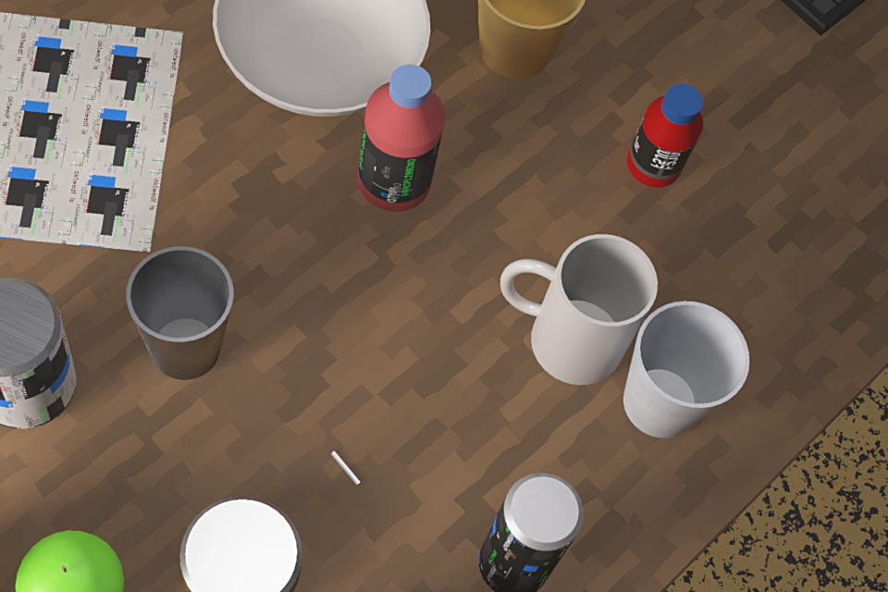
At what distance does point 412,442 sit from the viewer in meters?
1.140

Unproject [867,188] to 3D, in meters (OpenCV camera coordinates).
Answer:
(0.362, -0.092, 1.286)

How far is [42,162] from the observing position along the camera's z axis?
1.206m

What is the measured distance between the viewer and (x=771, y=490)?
1.891 m

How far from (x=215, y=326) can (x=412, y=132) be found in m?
0.211

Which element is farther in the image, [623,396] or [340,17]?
[340,17]

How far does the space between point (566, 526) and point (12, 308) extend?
40.5 centimetres

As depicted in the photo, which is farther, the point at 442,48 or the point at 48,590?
the point at 442,48

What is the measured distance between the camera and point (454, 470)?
1134mm

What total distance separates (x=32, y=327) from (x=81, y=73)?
301mm

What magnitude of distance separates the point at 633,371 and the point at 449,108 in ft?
0.988

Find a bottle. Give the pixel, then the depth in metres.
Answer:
(400,141), 1.130 metres

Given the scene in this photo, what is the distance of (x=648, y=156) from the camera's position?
1.227 m

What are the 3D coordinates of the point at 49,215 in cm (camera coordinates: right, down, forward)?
(-31.1, -6.4, 118.7)

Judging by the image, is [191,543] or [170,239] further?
[170,239]

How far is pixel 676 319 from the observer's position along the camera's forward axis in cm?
112.3

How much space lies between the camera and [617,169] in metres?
1.265

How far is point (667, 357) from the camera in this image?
1.170 m
